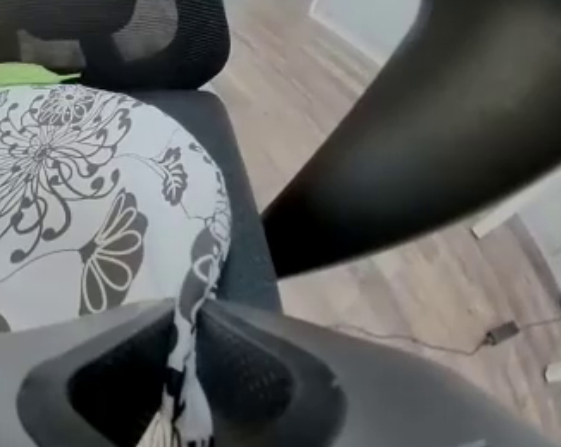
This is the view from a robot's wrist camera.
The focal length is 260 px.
Is the surface at [346, 227] further away from the camera than the surface at [83, 64]? True or false? False.
I'm checking: the surface at [228, 86] further than 70 inches from the camera? True or false? False.
What is the distance between the camera and the surface at [164, 160]? (Unit: inches) Leave out the unit. 5.5
Checking: how far is the surface at [102, 298] from my camera right now? (Unit: inches) Leave out the unit. 4.1
Guess how far the surface at [229, 98] is from the lens. (Unit: inches) Leave out the unit. 35.3
How far away from the viewer does the surface at [19, 226] sit? (Unit: inches) Leave out the unit. 4.0
